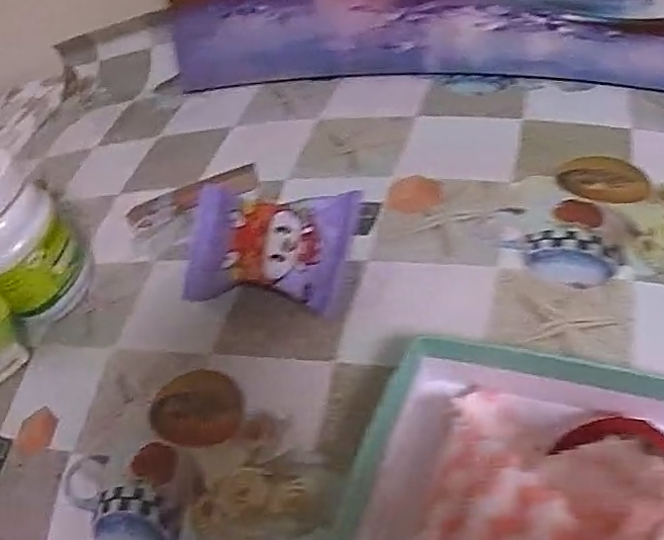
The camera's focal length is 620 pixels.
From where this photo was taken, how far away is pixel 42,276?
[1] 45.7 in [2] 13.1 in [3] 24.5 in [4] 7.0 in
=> [2] 13.1 in
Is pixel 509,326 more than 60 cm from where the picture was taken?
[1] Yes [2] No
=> [2] No
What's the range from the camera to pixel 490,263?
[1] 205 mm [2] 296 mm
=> [2] 296 mm
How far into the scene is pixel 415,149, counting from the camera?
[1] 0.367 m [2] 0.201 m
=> [1] 0.367 m
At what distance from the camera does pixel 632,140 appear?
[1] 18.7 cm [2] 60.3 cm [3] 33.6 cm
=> [3] 33.6 cm
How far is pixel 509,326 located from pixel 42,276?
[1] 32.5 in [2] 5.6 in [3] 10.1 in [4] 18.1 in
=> [3] 10.1 in
